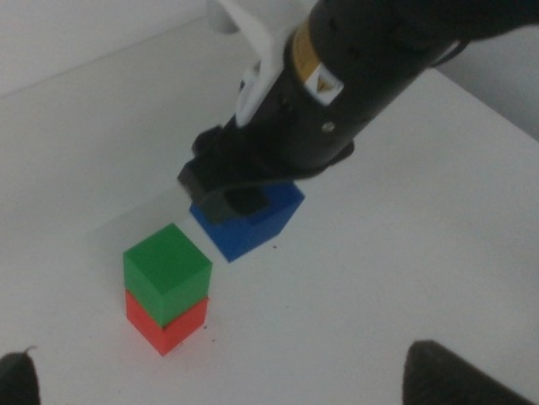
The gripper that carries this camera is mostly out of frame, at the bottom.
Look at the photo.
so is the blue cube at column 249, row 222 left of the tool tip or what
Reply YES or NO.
NO
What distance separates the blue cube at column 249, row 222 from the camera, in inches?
approx. 15.2 inches
